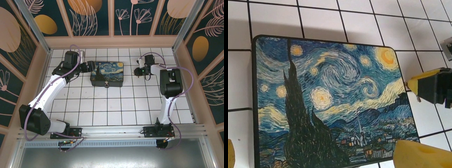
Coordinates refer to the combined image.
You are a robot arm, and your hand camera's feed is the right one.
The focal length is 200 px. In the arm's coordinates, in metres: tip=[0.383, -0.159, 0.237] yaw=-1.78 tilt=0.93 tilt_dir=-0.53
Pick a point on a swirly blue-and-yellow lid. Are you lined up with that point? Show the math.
Swirly blue-and-yellow lid: at (328, 106)
Spot straight below the gripper: (262, 156)
Offset right in the image ≈ 0.080 m
Offset up in the image ≈ 0.063 m
Image right, in the arm's axes = (cos(yaw), sin(yaw)) = (cos(-1.78), sin(-1.78)) = (-0.208, -0.978)
Image up, in the arm's axes = (-sin(yaw), cos(yaw)) = (0.978, -0.208)
Move = offset right × image right + offset up × image up = 0.080 × (-0.208, -0.978) + 0.063 × (0.978, -0.208) = (0.045, -0.091) m
Goal = tip + move = (0.383, -0.159) + (0.045, -0.091) = (0.428, -0.250) m
Length of the move = √(0.045² + (-0.091)²) = 0.102 m
Lined up (within 0.02 m)? 0.102 ≥ 0.02, so no
